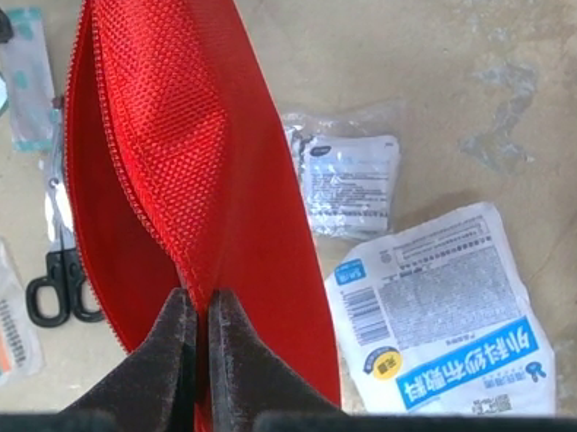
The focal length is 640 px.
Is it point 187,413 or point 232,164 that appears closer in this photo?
point 187,413

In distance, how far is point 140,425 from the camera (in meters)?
0.072

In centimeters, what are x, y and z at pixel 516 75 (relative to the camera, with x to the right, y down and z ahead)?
(11.6, -7.2, 34.5)

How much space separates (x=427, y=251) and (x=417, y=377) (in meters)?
0.064

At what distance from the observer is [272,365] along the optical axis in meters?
0.097

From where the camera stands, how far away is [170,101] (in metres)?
0.129

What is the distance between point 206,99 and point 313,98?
0.777 feet

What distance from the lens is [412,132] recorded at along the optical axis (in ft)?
1.159

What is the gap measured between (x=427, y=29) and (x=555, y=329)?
0.556 feet

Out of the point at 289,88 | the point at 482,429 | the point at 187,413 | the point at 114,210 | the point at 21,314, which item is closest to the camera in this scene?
the point at 482,429

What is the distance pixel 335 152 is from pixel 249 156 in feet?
0.662

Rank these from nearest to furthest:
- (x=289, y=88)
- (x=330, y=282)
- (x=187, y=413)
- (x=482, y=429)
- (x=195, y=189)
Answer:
(x=482, y=429) < (x=187, y=413) < (x=195, y=189) < (x=330, y=282) < (x=289, y=88)

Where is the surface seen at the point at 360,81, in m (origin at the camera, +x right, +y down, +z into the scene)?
(0.038, -0.074, 0.360)

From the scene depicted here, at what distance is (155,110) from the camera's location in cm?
12.7

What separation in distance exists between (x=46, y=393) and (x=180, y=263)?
0.313 m

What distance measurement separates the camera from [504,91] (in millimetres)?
346

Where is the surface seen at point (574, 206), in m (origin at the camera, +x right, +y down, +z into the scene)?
(0.142, -0.004, 0.336)

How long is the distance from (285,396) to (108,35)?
8.4cm

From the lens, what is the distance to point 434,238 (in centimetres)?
32.9

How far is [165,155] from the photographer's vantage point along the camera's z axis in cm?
12.8

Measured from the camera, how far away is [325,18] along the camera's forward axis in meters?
0.366

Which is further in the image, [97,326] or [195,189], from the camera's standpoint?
[97,326]

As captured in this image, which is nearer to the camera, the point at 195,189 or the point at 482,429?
the point at 482,429
